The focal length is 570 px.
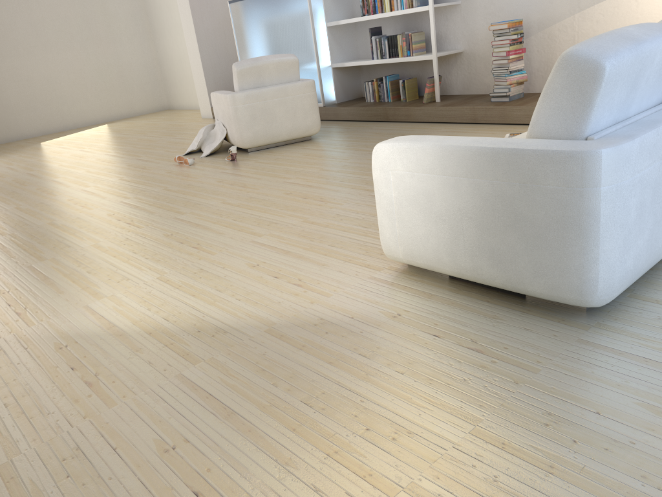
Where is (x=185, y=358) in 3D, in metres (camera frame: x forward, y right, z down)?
(1.98, -0.50, 0.38)

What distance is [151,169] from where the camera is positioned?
5.47 m

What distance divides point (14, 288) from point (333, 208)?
175 cm

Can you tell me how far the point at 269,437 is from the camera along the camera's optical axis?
1.52 metres

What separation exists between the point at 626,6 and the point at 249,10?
177 inches

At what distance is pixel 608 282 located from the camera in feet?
5.73

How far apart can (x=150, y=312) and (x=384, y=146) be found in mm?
1171

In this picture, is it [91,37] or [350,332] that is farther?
[91,37]

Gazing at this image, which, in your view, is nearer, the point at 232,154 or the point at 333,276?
the point at 333,276

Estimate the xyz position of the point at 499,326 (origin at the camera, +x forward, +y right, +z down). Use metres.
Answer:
(1.89, 0.56, 0.26)

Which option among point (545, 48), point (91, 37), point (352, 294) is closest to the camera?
point (352, 294)

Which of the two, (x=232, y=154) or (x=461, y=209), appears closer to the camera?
(x=461, y=209)

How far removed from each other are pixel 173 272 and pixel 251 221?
2.43 feet

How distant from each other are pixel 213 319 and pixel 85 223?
6.93 feet

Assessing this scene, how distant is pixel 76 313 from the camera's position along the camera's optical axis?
2478 mm

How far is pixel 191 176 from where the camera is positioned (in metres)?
4.91

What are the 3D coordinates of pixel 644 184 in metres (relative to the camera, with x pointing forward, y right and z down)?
(1.75, 0.96, -0.20)

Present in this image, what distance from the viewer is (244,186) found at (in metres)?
4.28

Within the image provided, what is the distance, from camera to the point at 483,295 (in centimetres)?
211

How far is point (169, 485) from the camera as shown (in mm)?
1402

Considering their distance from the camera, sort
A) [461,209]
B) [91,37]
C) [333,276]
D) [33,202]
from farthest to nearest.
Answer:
[91,37] > [33,202] > [333,276] > [461,209]

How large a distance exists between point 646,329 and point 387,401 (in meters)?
0.84

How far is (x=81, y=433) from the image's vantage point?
1.65 meters
